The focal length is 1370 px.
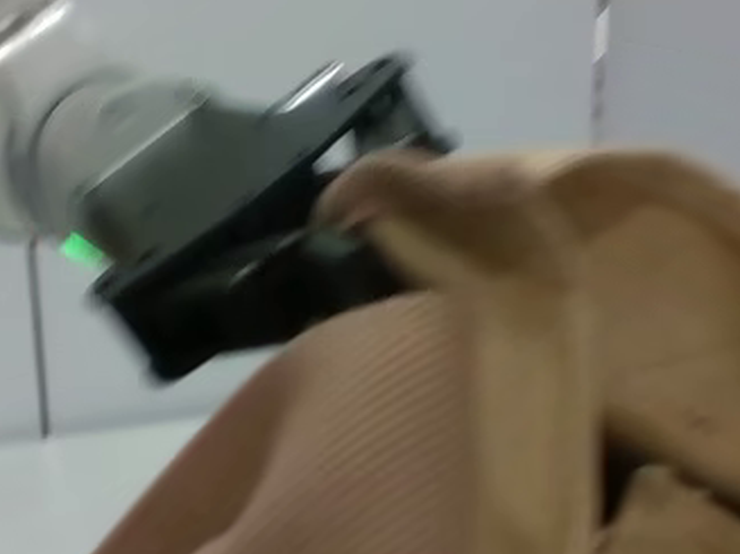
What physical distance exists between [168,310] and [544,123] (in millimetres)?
713

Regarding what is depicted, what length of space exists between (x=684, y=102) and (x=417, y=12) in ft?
0.611

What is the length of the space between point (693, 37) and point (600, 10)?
10.3cm

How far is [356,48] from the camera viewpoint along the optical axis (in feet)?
3.013

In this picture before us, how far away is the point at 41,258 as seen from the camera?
34.56 inches

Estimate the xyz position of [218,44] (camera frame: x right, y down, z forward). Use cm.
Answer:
(-9.8, -15.1, 88.6)

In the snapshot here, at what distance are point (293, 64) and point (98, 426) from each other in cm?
27.7

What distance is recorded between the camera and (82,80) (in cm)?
39.9

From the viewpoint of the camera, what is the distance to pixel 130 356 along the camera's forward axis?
0.920 metres

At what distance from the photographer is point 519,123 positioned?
97.4 cm

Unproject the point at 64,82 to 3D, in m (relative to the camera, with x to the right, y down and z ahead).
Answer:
(-0.089, -0.057, 0.399)

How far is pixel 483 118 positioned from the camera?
3.163 ft

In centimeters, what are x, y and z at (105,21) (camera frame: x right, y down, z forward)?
(-16.6, -16.0, 85.8)

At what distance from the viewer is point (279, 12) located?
895 mm

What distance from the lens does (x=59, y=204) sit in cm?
37.8

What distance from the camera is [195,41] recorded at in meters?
0.881
